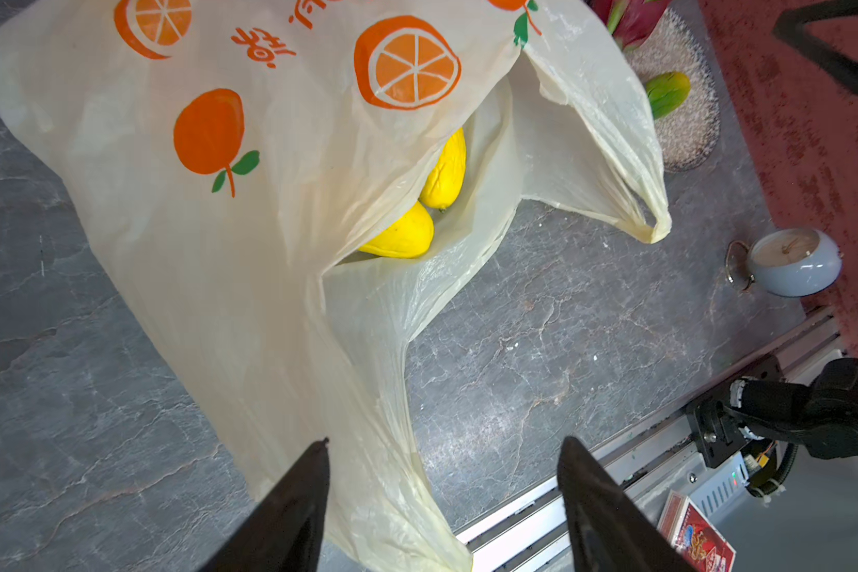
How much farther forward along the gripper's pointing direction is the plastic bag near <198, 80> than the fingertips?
5 inches forward.
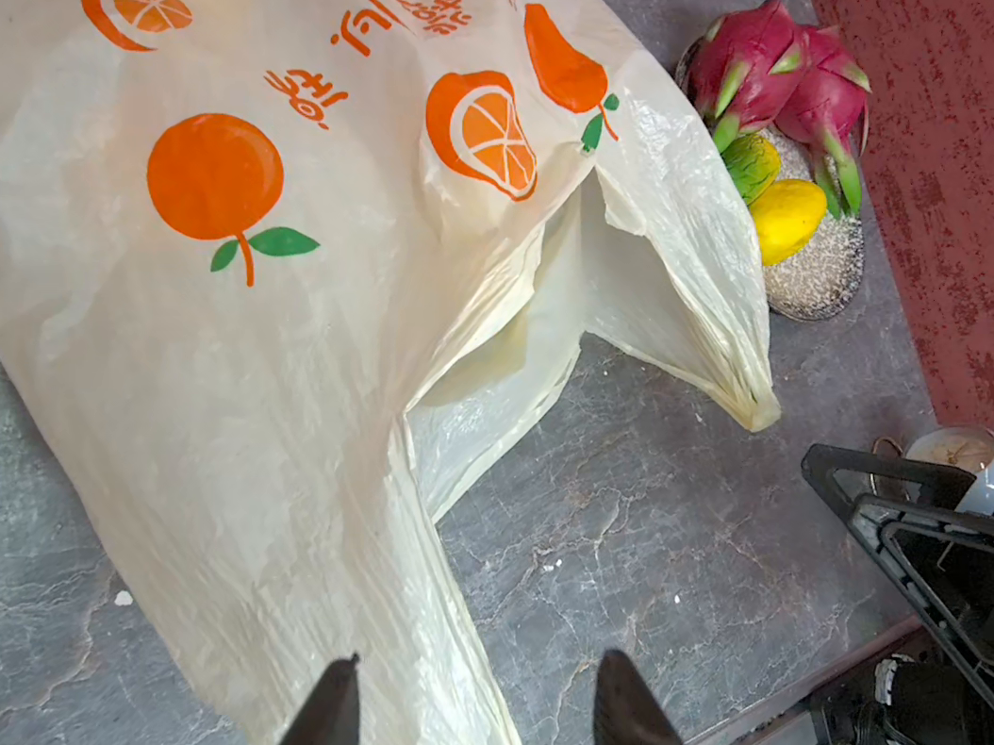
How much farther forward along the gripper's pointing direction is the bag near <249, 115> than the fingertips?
7 inches forward.
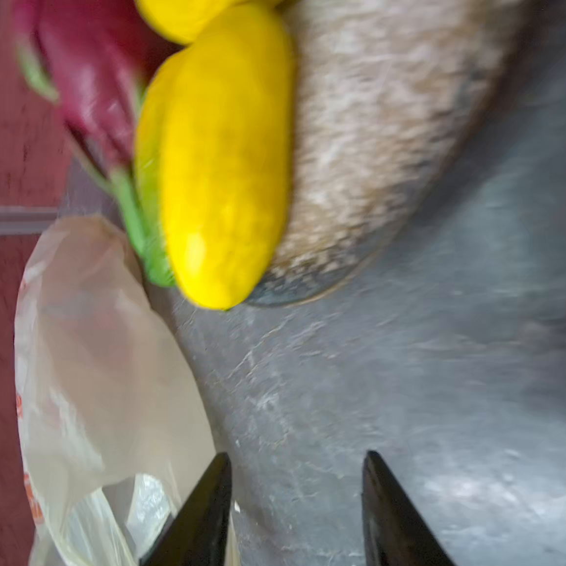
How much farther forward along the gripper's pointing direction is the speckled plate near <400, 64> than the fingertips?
3 inches forward.
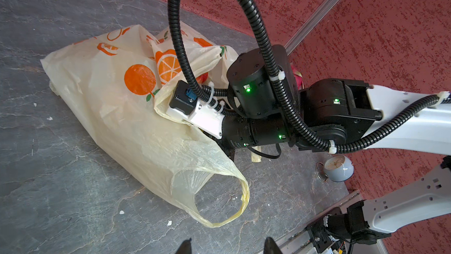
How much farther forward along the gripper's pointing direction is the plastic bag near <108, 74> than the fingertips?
7 inches forward.
